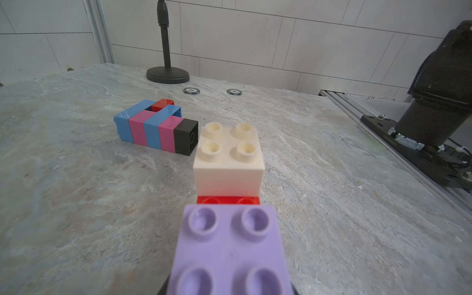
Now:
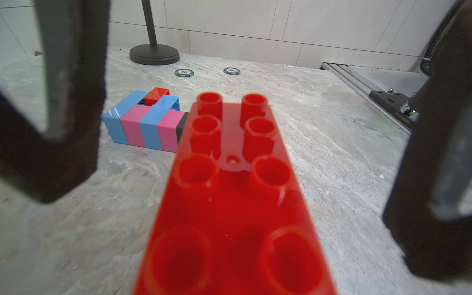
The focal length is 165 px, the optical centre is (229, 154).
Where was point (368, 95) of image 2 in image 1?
[360, 119]
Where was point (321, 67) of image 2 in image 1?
[319, 94]
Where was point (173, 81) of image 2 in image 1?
[180, 97]
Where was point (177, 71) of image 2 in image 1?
[185, 89]
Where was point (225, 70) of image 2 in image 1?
[228, 91]
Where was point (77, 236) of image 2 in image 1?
[78, 207]
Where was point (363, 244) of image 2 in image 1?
[331, 240]
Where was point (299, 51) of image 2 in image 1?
[299, 79]
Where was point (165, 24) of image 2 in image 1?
[180, 51]
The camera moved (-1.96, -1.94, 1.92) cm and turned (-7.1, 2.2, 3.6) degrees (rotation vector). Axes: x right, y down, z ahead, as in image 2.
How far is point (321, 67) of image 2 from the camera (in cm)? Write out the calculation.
Match in image 1: (319, 94)
Lens distortion: small, but non-square pixels can throw off triangulation
Depth by eye ≈ 52.0 cm
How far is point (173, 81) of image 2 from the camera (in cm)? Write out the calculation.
Match in image 1: (180, 97)
Lens distortion: small
Corrected for the turn = (180, 97) rotated by (7.1, -2.2, -3.6) degrees = (166, 76)
Shift in x = 166 - 173 = -7 px, too small to triangulate
Depth by eye ≈ 29.1 cm
